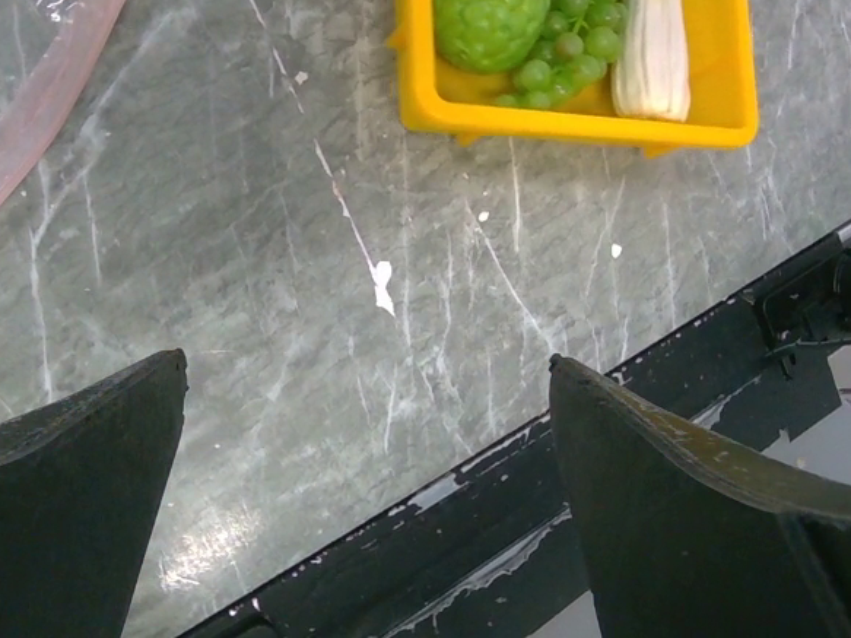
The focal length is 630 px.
How far forward is the yellow tray seen at (x=721, y=104), measured from the fingertips along where the gripper points? Roughly is fine.
Answer:
0.28 m
Which way, and how far, should the hand shift sideways to be centered on the yellow tray seen at (x=721, y=104)? Roughly is fine.
Answer:
0.22 m to the right
